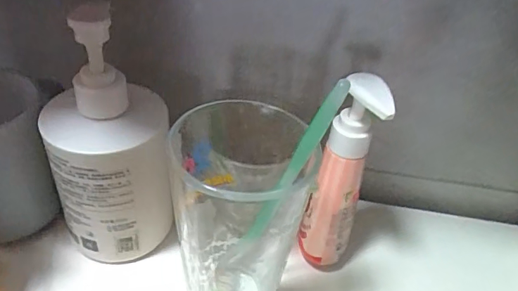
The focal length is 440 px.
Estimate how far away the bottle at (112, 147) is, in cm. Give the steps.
Opposite edges: (71, 9), (142, 256)
True size ~ 16.9 cm
Size in pixels = sqrt((142 - 71)**2 + (256 - 9)**2) = 257 px
Distance from the camera = focal length * true size / size in pixels = 440 * 16.9 / 257 = 28.9 cm
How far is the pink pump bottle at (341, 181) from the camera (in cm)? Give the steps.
Opposite edges: (377, 75), (316, 266)
True size ~ 13.6 cm
Size in pixels = sqrt((377 - 316)**2 + (266 - 75)**2) = 201 px
Distance from the camera = focal length * true size / size in pixels = 440 * 13.6 / 201 = 29.8 cm
